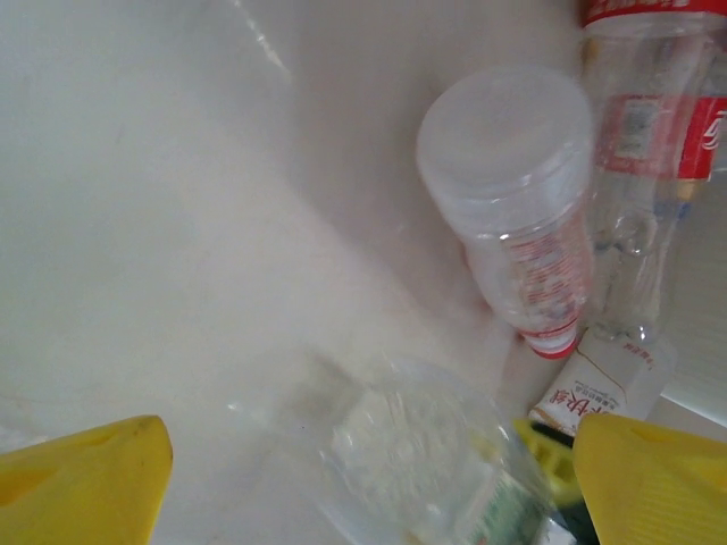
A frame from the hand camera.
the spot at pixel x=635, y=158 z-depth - 26.4 centimetres.
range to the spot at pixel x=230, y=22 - 11.6 centimetres.
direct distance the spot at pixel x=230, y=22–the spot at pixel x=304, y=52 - 2.4 centimetres.
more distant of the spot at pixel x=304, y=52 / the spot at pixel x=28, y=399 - The spot at pixel x=304, y=52.
